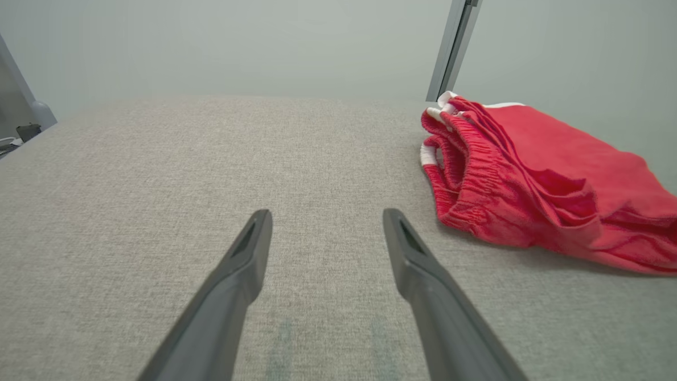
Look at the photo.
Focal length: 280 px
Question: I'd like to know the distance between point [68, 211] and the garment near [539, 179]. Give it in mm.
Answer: 327

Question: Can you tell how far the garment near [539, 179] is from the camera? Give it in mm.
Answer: 172

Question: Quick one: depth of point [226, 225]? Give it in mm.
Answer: 193

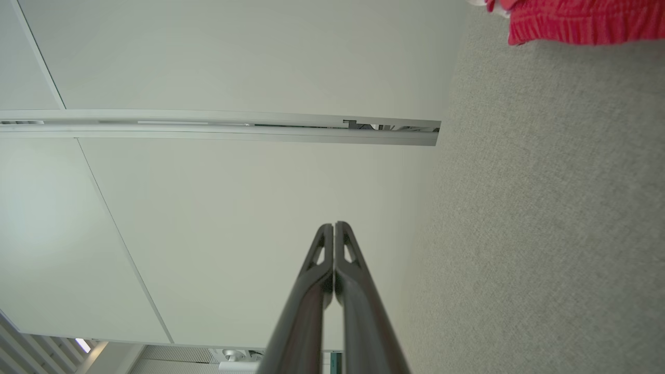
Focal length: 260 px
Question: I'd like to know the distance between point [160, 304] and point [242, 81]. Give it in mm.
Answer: 885

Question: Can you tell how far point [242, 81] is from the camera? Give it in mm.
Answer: 633

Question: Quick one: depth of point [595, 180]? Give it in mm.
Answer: 132

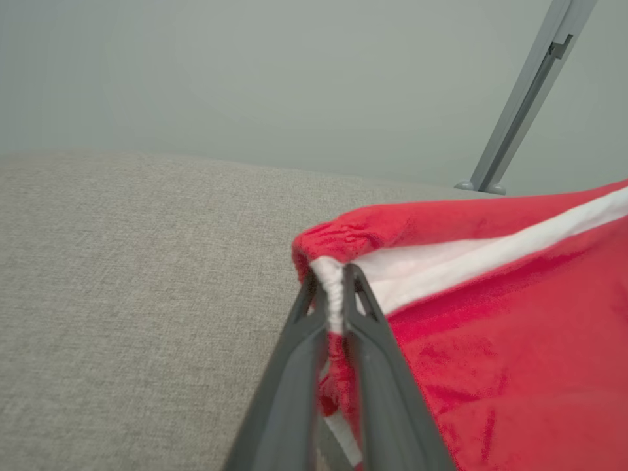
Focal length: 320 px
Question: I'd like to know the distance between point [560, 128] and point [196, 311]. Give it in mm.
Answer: 670

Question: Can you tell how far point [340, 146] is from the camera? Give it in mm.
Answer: 578

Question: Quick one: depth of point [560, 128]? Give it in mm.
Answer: 544

